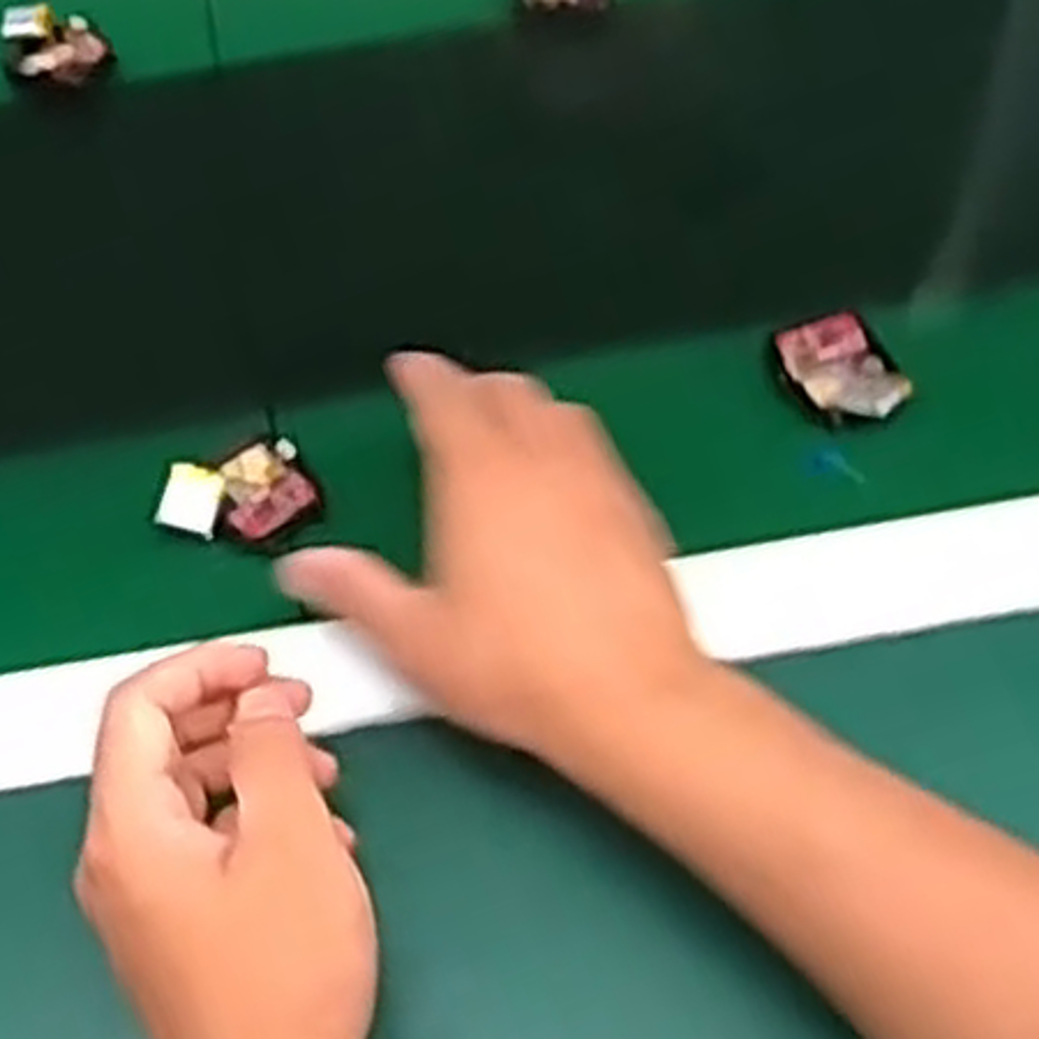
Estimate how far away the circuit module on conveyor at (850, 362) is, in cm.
58.2
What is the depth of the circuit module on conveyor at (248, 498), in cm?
57.1
